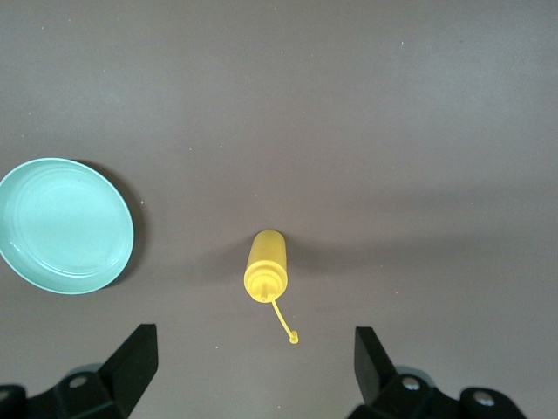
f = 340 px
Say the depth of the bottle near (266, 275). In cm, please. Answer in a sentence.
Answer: The bottle near (266, 275) has a depth from the camera of 35.2 cm.
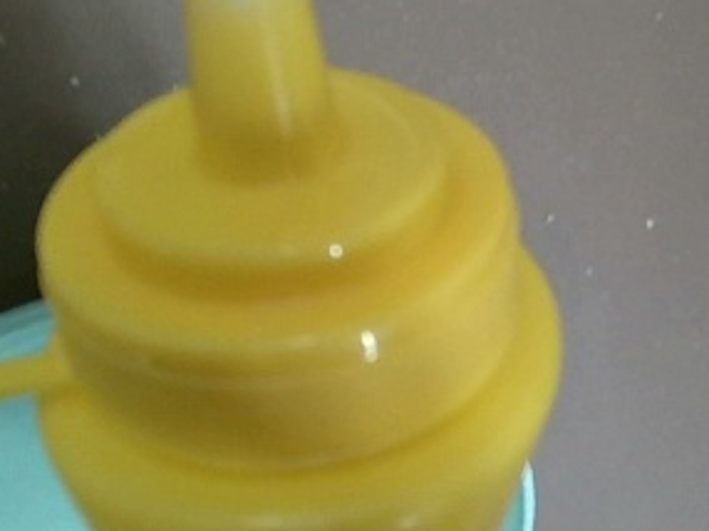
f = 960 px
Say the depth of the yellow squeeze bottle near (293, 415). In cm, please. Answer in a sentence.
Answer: The yellow squeeze bottle near (293, 415) has a depth from the camera of 14.2 cm.
